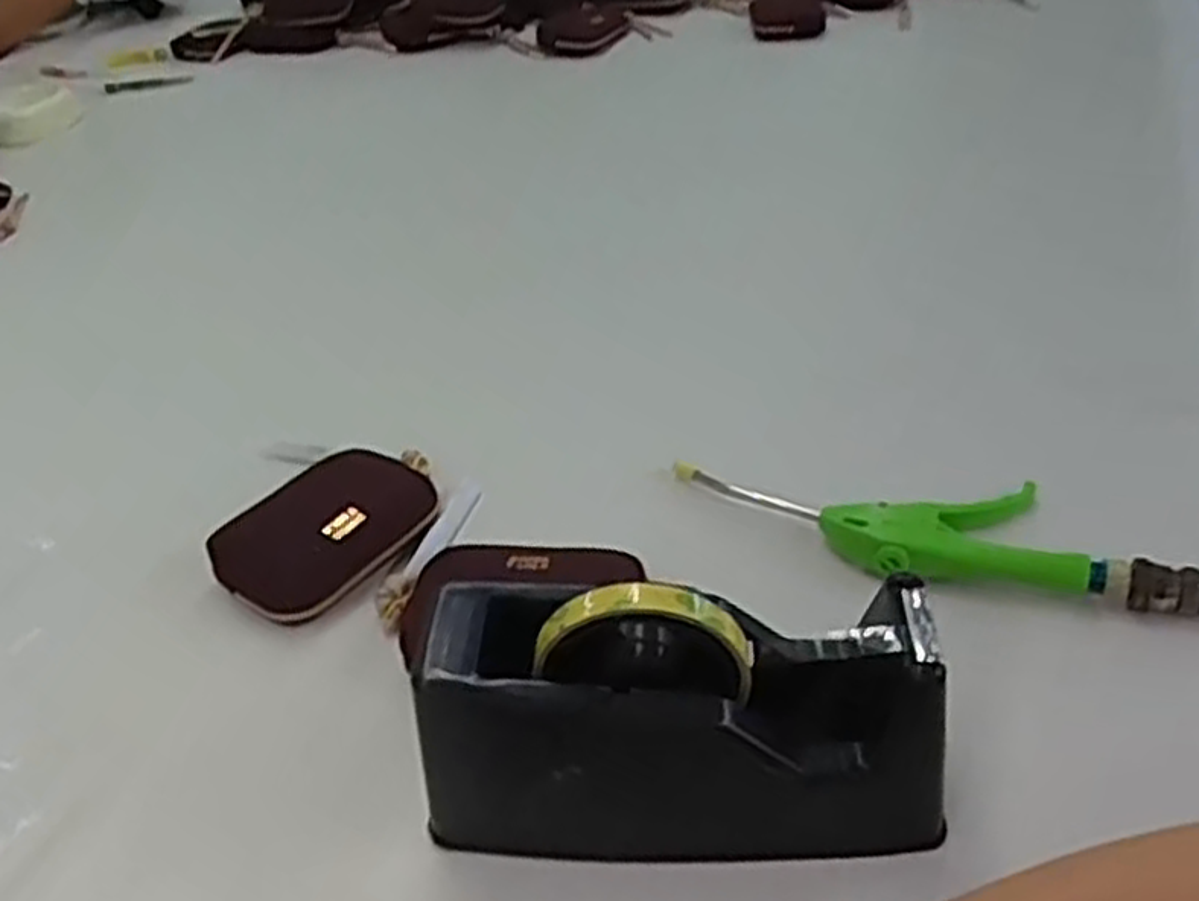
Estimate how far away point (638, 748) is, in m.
0.396
